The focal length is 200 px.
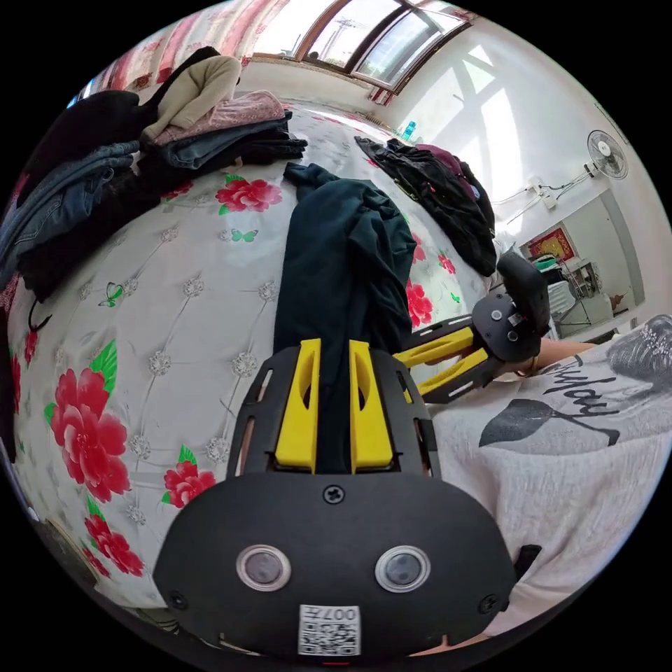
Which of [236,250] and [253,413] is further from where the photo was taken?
[236,250]

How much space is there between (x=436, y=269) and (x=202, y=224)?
1.730ft

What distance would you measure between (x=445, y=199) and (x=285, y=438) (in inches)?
35.10

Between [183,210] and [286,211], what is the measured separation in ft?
0.664

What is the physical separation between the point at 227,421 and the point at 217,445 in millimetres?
32

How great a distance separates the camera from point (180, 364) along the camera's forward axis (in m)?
0.189

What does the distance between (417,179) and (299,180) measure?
517mm

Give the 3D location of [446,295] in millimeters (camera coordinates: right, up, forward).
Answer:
(268, 112, 433)

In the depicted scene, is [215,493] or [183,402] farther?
[183,402]

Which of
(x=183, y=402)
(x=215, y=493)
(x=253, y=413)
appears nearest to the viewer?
(x=215, y=493)

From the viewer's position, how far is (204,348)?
0.207 m

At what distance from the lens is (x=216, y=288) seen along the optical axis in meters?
0.233

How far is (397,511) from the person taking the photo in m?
0.041

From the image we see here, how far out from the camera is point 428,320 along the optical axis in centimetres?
37.1

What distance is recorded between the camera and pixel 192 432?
17.3 cm

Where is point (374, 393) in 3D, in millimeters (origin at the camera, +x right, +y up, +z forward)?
(16, -23, 85)

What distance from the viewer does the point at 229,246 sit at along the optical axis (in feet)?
0.851

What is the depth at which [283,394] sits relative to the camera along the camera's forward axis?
0.271 feet

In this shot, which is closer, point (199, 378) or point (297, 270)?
point (199, 378)

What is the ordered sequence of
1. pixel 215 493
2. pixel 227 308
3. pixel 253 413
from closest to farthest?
pixel 215 493, pixel 253 413, pixel 227 308

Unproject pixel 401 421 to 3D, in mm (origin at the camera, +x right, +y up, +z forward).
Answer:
(25, -32, 72)

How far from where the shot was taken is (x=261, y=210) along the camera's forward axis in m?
0.303

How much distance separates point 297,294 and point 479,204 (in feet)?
3.168
